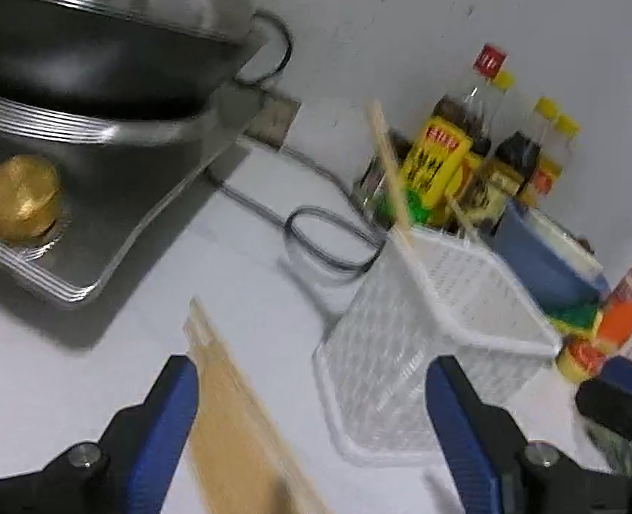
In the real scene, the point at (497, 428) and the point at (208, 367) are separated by 21.7 centimeters, point to point.
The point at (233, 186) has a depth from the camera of 49.0 centimeters.
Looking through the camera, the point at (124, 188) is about 25.0 centimeters away.
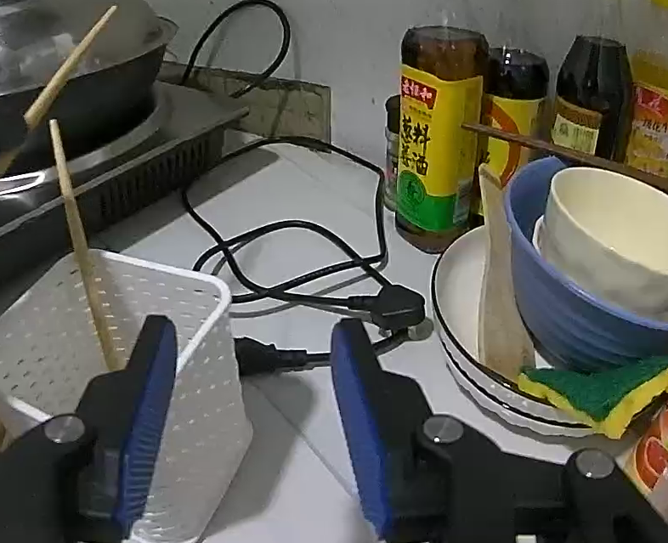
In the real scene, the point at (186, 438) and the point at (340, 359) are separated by 12.6 centimeters, point to point.
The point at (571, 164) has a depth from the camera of 33.6 centimeters.
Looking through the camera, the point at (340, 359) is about 11.7 centimeters away.
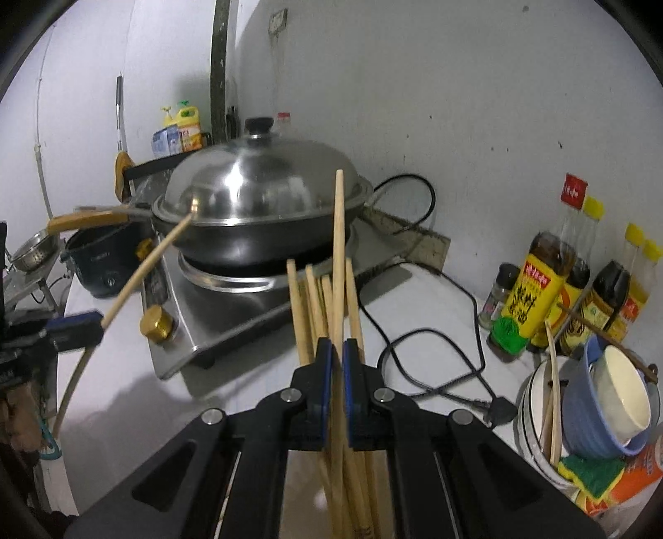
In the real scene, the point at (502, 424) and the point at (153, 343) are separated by 41.6 centimeters, point to point.
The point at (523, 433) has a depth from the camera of 17.6 centimeters.
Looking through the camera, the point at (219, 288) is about 28.3 centimeters away.
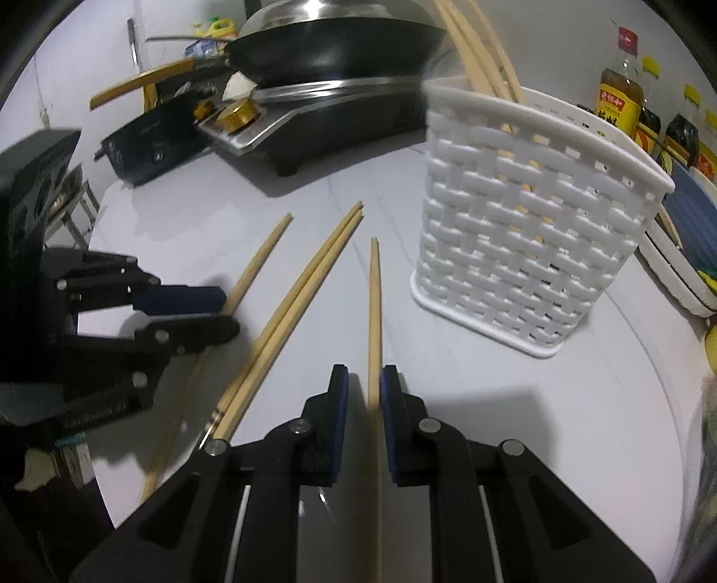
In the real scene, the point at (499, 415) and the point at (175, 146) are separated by 56.5 centimeters, point to point.
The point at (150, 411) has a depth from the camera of 12.0 centimeters.
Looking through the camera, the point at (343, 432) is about 8.3 centimeters away.
